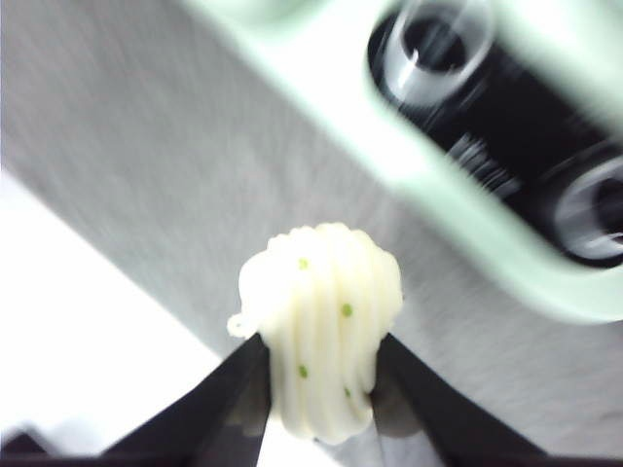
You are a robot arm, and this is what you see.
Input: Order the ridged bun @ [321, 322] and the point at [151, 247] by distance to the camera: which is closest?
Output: the ridged bun @ [321, 322]
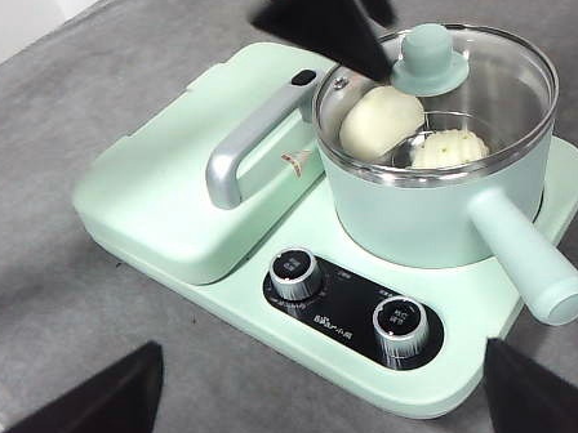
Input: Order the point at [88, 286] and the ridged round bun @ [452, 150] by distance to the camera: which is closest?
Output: the ridged round bun @ [452, 150]
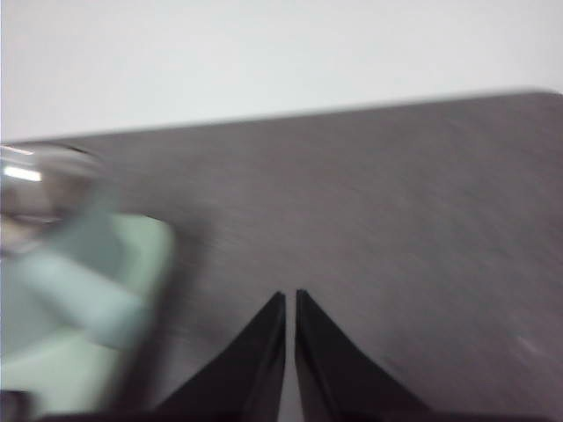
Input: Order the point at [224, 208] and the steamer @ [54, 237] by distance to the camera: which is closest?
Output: the steamer @ [54, 237]
